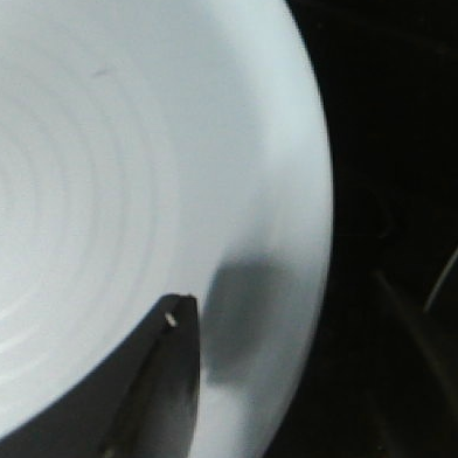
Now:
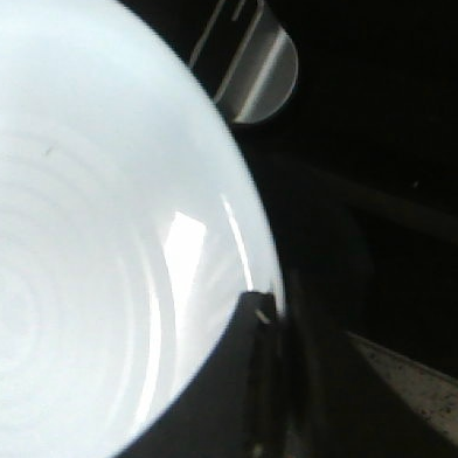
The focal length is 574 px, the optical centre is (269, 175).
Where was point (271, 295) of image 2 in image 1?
on the gripper
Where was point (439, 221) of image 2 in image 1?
out of view
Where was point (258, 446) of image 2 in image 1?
on the gripper
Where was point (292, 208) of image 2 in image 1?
out of view
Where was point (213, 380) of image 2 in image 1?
on the gripper
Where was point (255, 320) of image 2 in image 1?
on the gripper
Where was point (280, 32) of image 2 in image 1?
out of view
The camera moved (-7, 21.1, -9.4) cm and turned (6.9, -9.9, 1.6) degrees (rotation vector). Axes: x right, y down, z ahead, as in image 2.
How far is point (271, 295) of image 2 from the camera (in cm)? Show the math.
In image 1: it moves with the camera, so can't triangulate
Depth by eye ≈ 10.9 cm
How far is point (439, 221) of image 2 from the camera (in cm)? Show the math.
In image 1: out of view, so can't triangulate
Depth by eye ≈ 19.9 cm
